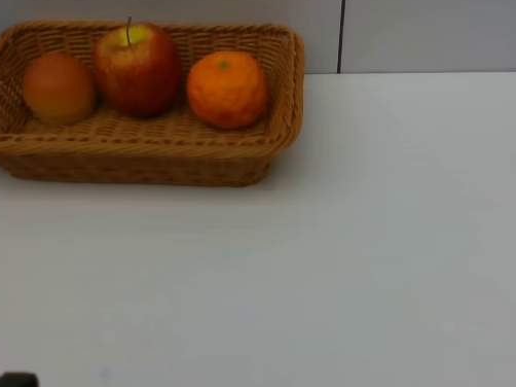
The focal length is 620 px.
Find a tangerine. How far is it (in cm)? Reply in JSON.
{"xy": [227, 89], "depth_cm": 56.7}
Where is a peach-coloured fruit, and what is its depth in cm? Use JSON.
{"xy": [59, 85], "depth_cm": 58.1}
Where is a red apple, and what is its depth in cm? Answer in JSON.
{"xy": [136, 70], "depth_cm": 57.0}
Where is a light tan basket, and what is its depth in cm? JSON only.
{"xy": [127, 159], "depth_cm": 52.4}
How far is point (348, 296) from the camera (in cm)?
48.3
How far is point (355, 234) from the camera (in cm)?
52.7
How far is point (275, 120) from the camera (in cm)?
57.7
